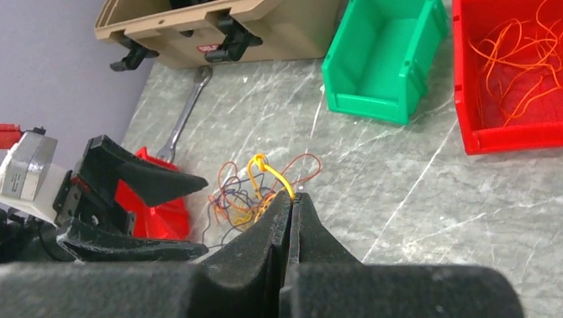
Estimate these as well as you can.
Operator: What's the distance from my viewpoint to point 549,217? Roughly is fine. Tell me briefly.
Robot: Point 549,217 is at a depth of 0.36 m.
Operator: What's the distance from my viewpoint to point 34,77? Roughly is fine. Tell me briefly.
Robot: Point 34,77 is at a depth of 0.76 m.
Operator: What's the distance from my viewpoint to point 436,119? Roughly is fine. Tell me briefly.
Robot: Point 436,119 is at a depth of 0.46 m.
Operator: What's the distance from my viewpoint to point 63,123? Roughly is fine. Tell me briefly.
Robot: Point 63,123 is at a depth of 0.81 m.
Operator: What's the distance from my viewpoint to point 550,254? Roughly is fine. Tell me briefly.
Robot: Point 550,254 is at a depth of 0.35 m.
